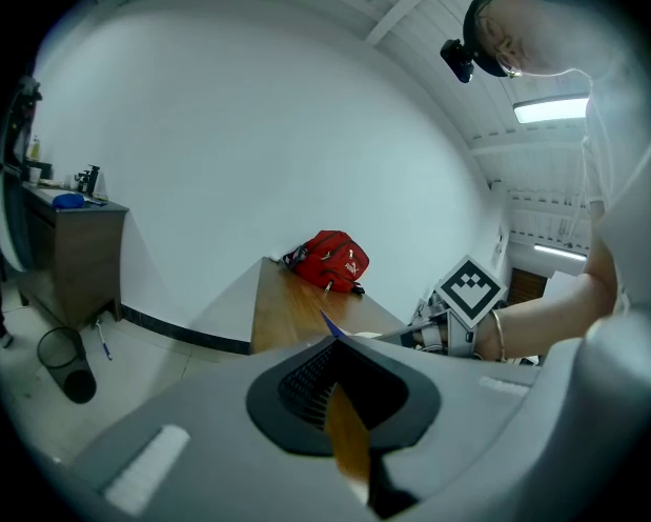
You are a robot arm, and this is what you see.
- Work out how far the surface at [222, 237] is from the camera's viewpoint. Report lengths in cm.
- ~78.5 centimetres
- Less than 60 centimetres between the lens and the surface at [256, 299]? Reply YES or NO.
- YES
- Which sits further from the lens, the surface at [382, 229] or the surface at [299, 193]?
- The surface at [382, 229]
- Report the depth value at the surface at [203, 187]. Report lengths in cm.
- ~68.7 centimetres
